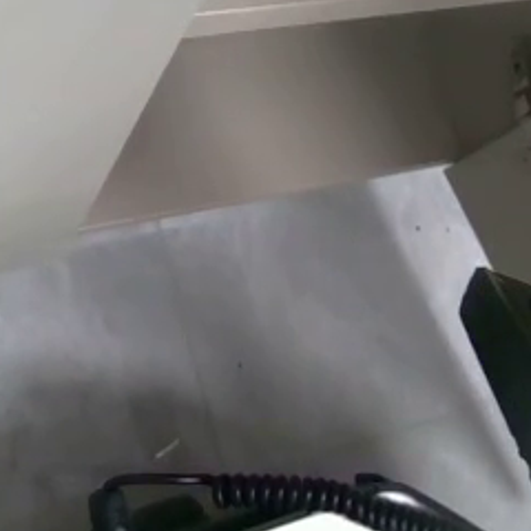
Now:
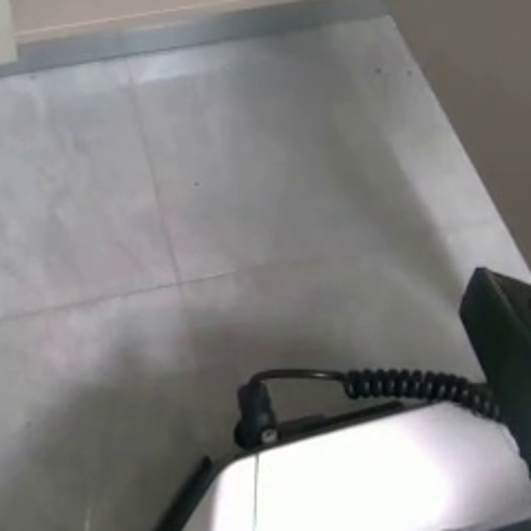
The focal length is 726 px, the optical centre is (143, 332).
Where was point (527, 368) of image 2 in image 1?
on the gripper
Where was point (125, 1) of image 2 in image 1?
[190, 193]
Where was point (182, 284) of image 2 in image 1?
hidden
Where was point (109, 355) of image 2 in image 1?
out of view
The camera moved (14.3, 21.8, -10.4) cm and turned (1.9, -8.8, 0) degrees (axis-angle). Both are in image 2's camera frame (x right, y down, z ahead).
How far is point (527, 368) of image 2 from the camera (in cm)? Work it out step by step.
Same point in image 1: it moves with the camera, so can't triangulate
Depth by eye ≈ 10.6 cm
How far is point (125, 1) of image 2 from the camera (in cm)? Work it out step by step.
Same point in image 1: (190, 193)
Lens distortion: small
Corrected for the turn = (190, 193) rotated by (-1.9, 8.8, 0) degrees = (303, 215)
Disparity in y = 215 - 1 = 214 px
Pixels from centre = 215 - 332 = -117 px
Depth = (focal length × move down - pixels from centre × move ahead) / disparity = (726 × 21.8 - (-117) × (-10.4)) / 214 = (15826.8 - 1216.8) / 214 = 14610 / 214 = 68.3 cm
